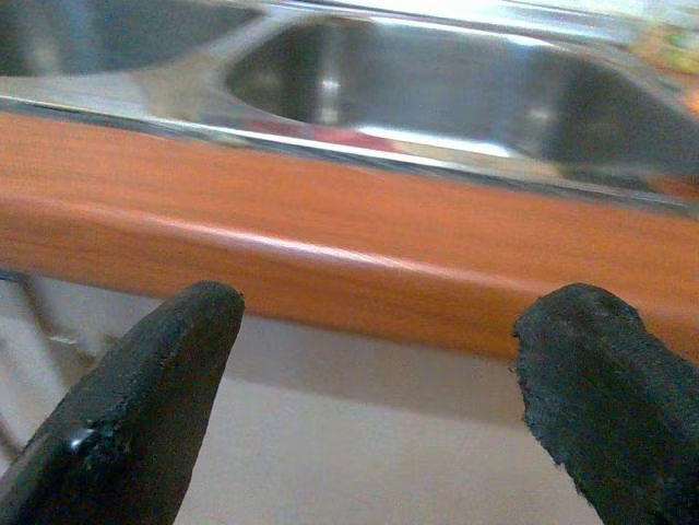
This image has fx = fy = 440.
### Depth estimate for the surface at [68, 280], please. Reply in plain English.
From where the picture was taken, the surface at [68, 280] is about 16.0 cm away.

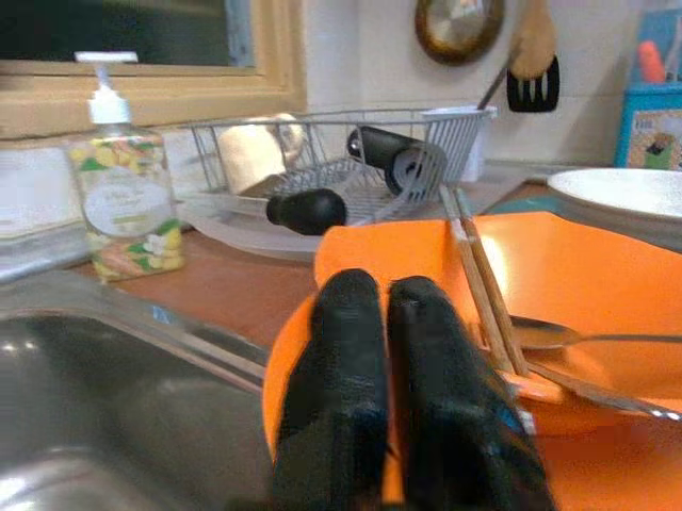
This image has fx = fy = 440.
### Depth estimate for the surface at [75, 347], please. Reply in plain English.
From where the picture was taken, the surface at [75, 347] is about 31.1 cm away.

